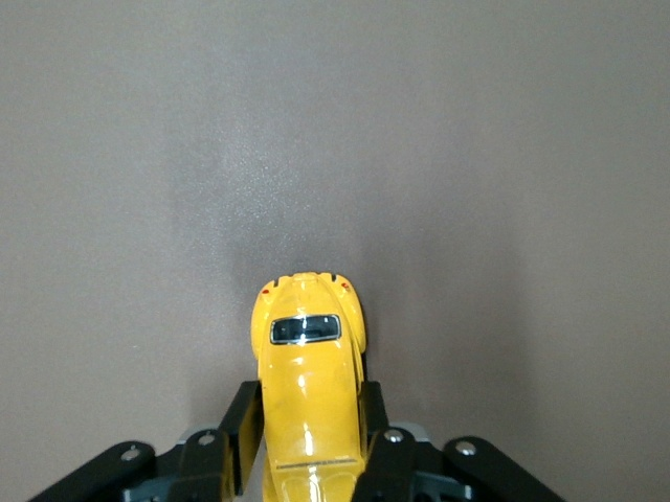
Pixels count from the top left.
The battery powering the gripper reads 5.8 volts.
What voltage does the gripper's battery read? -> The gripper's battery reads 5.8 volts.
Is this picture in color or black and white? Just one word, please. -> Color
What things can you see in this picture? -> I can see a yellow toy car, a black gripper with metal screws, and a plain grey surface.
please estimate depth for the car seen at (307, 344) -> 154 millimetres.
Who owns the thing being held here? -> I can't tell who owns it from a photo.
